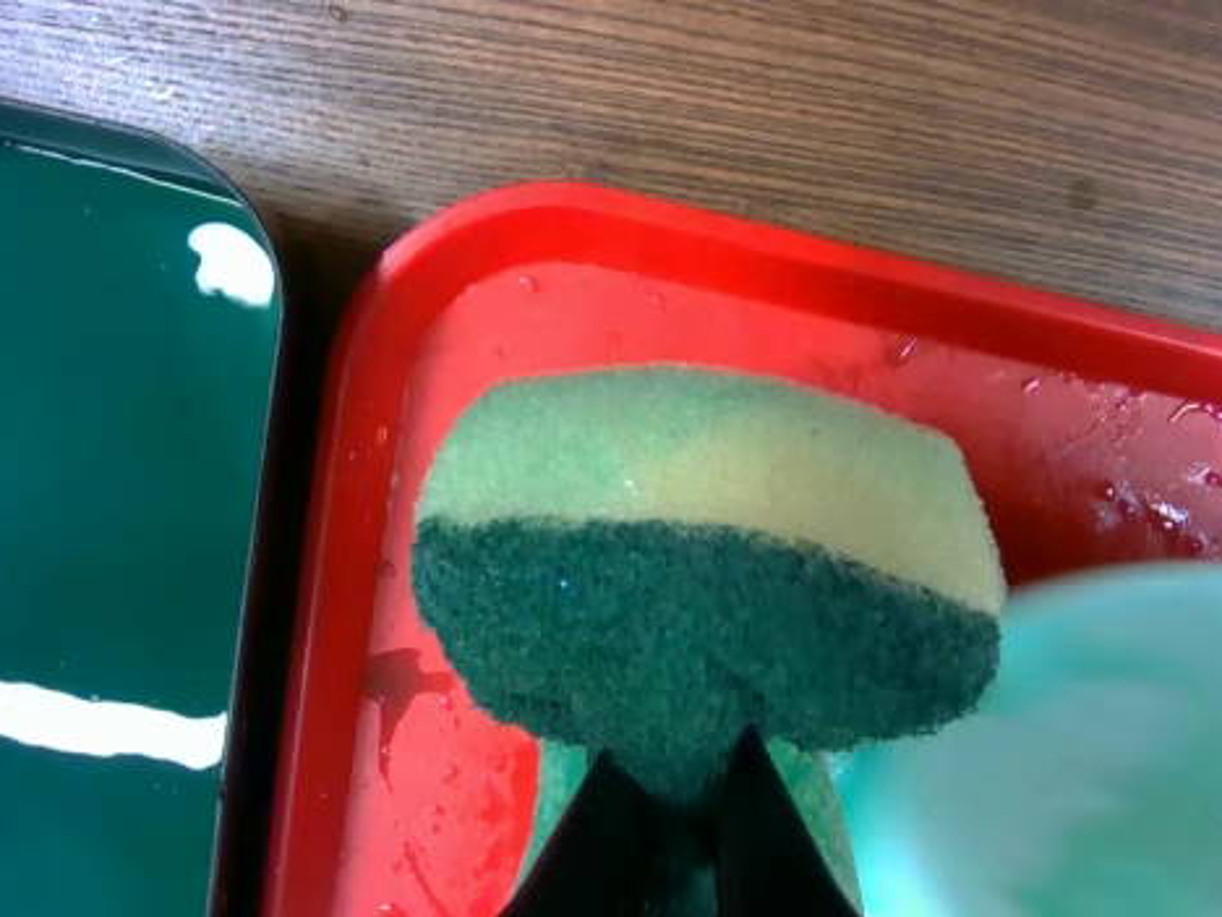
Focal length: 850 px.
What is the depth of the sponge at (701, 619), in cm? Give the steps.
True size ≈ 4.3 cm
Edge pixels: (676, 800), (737, 376)
Apparent size = √((737 - 676)² + (800 - 376)²) = 428 px
Distance = focal length × true size / apparent size = 850 × 4.3 / 428 = 8.5 cm
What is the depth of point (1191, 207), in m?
0.20
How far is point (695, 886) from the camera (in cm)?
8.2
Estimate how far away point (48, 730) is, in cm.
19.4
